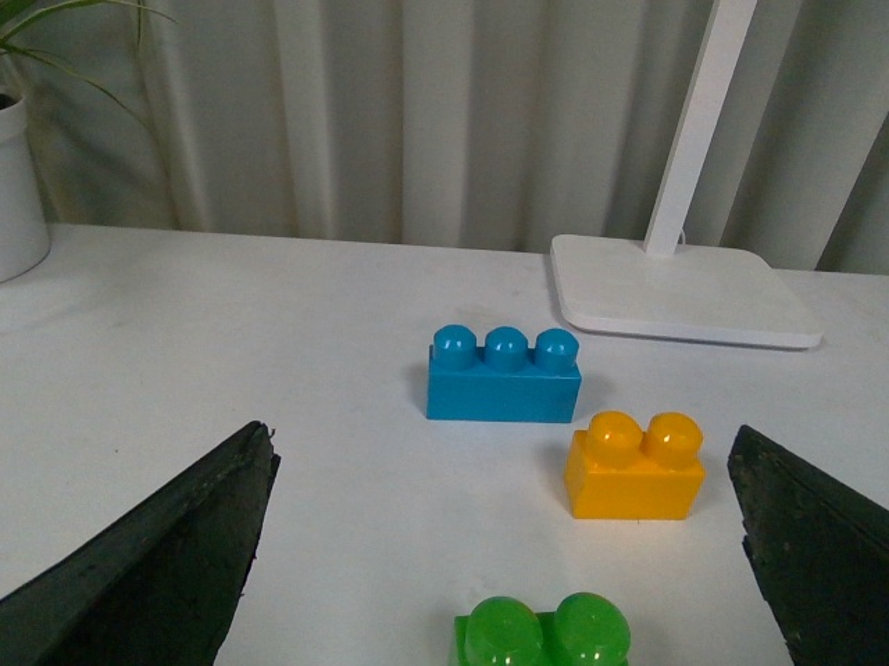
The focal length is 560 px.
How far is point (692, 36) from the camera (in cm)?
53.6
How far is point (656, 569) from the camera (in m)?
0.278
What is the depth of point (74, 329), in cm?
43.0
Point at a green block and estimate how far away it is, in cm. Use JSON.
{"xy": [545, 637], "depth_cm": 20.6}
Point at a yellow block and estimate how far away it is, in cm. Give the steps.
Position in the image: (638, 468)
Edges: (566, 465), (702, 465)
Size in pixels = 702 - 566 = 136 px
True size ≈ 7.0 cm
Distance = focal length · true size / size in pixels = 560 · 7.0 / 136 = 28.8 cm
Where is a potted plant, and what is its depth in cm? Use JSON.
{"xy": [21, 182], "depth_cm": 46.8}
